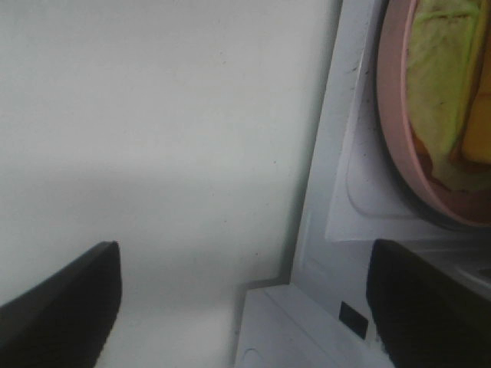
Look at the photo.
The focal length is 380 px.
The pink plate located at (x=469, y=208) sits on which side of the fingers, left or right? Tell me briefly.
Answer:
Confirmed: right.
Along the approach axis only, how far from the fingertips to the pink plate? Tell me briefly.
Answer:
125 mm.
